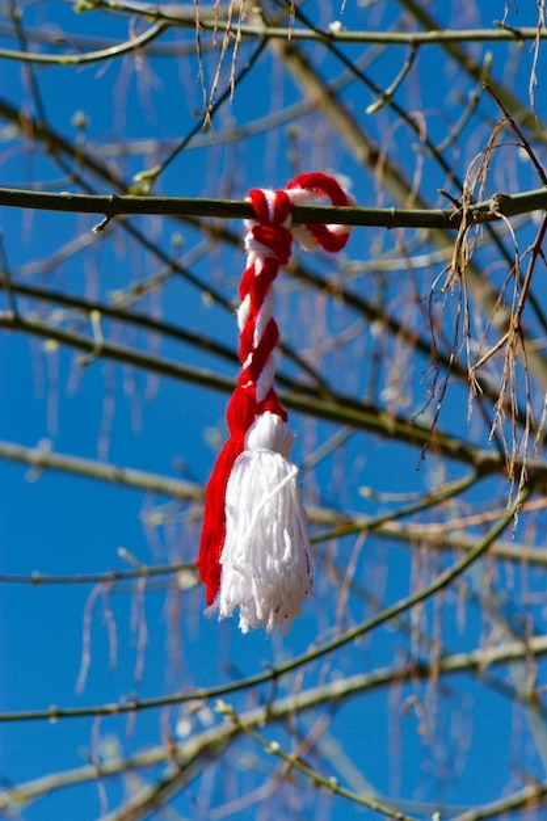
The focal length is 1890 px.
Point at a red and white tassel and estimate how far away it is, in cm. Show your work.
Pixel: (261, 437)
Endpoints: (245, 630), (297, 177)
Span in pixels = √((297 − 245)² + (630 − 177)²) = 456 px
Real span ≈ 12.8 cm
Depth = focal length × real span ÷ span in pixels = 1890 × 12.8 ÷ 456 = 53.1 cm
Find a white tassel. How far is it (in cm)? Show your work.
Pixel: (265, 533)
Endpoints: (265, 627), (268, 412)
Span in pixels = √((268 − 265)² + (627 − 412)²) = 215 px
Real span ≈ 6.0 cm
Depth = focal length × real span ÷ span in pixels = 1890 × 6.0 ÷ 215 = 52.7 cm
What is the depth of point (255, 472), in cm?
53.1
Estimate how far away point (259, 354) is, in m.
0.546
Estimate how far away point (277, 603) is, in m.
0.519
